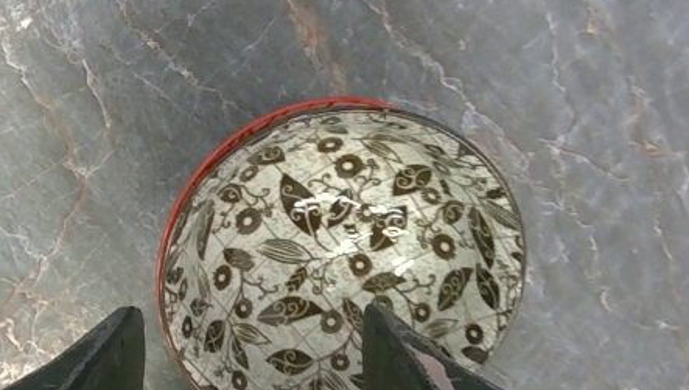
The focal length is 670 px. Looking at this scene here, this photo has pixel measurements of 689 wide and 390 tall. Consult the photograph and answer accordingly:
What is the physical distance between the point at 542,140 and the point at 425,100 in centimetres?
6.2

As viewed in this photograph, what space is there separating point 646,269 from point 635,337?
3.7 cm

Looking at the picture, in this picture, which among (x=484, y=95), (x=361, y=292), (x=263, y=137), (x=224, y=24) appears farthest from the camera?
(x=484, y=95)

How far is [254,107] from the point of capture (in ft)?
0.857

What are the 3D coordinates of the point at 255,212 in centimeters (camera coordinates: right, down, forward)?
(-2.8, 0.5, 20.4)

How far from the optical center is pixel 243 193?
0.660 feet

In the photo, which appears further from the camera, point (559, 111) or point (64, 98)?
point (559, 111)

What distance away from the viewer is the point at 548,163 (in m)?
0.319

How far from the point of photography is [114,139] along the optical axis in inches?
9.56

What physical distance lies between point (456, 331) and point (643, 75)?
174 mm

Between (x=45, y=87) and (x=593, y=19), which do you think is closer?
(x=45, y=87)

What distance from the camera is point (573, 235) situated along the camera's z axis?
0.333m

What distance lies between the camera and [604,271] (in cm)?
34.4

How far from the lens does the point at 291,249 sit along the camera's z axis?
210mm

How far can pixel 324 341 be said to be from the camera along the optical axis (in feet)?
0.718

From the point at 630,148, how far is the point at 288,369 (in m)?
0.206

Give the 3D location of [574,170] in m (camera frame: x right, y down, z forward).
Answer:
(0.104, -0.011, 0.325)

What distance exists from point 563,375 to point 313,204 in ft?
0.668

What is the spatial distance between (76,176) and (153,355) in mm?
79

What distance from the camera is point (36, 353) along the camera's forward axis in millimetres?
246

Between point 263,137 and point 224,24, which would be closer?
point 263,137

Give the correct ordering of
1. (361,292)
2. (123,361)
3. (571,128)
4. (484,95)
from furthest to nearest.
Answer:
1. (571,128)
2. (484,95)
3. (361,292)
4. (123,361)

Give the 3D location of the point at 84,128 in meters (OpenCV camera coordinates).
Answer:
(-0.095, -0.025, 0.238)
